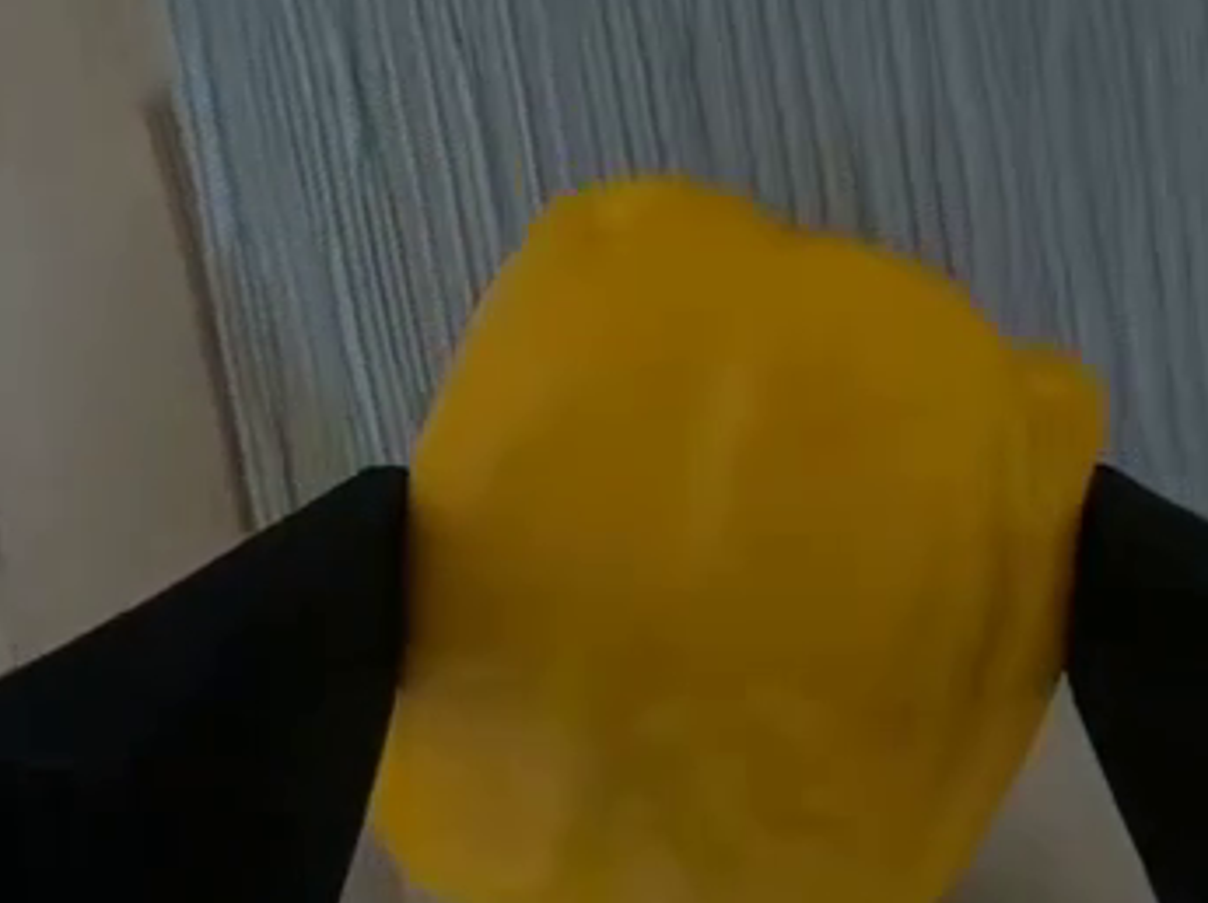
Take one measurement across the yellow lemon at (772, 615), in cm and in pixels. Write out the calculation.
Actual span ≈ 6.0 cm
Opposite edges: (411, 482), (1042, 714)
Apparent span = √((1042 - 411)² + (714 - 482)²) = 672 px
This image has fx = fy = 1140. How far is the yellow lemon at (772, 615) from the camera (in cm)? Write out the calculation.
Distance = focal length · actual span / apparent span = 1140 · 6.0 / 672 = 10.2 cm
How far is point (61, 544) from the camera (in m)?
0.17
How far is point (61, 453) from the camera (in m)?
0.17
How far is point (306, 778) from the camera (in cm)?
7.9
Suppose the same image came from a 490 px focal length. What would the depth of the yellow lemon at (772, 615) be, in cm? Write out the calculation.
Distance = focal length · actual span / apparent span = 490 · 6.0 / 672 = 4.4 cm
